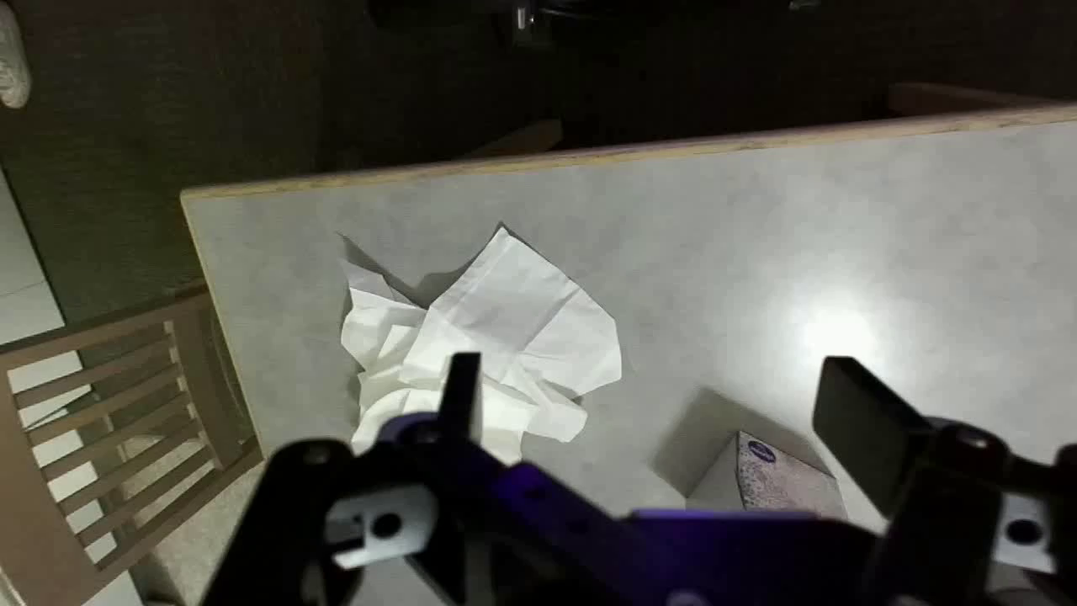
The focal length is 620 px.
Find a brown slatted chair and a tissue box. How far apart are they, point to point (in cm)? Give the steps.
Brown slatted chair: at (205, 396), depth ≈ 120.0 cm
Tissue box: at (783, 476), depth ≈ 60.0 cm
Difference in the image plane ≈ 88.6 cm
Depth difference = 120.0 - 60.0 = 60.0 cm
Total distance = sqrt(difference in the image plane^2 + depth difference^2) = sqrt(88.6^2 + 60.0^2) = 107.0 cm
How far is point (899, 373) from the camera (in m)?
0.584
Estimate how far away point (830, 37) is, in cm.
115.5
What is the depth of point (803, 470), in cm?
62.5
